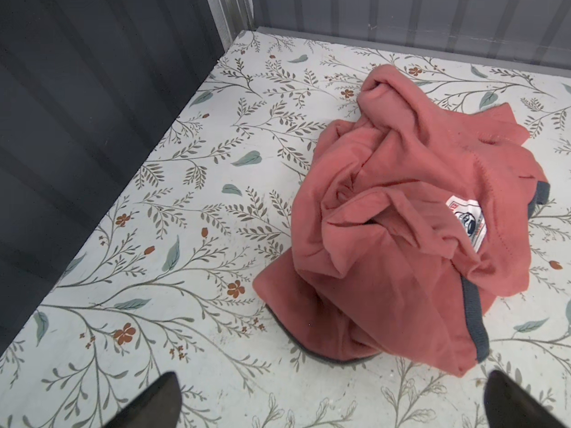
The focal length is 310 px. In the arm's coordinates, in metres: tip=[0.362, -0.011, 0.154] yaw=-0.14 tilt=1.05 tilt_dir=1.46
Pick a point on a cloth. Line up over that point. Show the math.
Cloth: at (365, 287)
Going straight down, the gripper lands at: (338, 414)
Error right in the image ~ 0.019 m
Error up in the image ~ 0.060 m
Image right, in the arm's axes = (cos(yaw), sin(yaw)) = (cos(-0.14), sin(-0.14)) = (0.990, -0.140)
Image up, in the arm's axes = (-sin(yaw), cos(yaw)) = (0.140, 0.990)
Move = error right * image right + error up * image up = 0.019 * (0.990, -0.140) + 0.060 * (0.140, 0.990) = (0.027, 0.057) m
Goal = tip + move = (0.362, -0.011) + (0.027, 0.057) = (0.389, 0.046) m
Distance to move = sqrt(0.027**2 + 0.057**2) = 0.063 m
Lined up to begin with (within 0.02 m)? 0.063 >= 0.02, so no
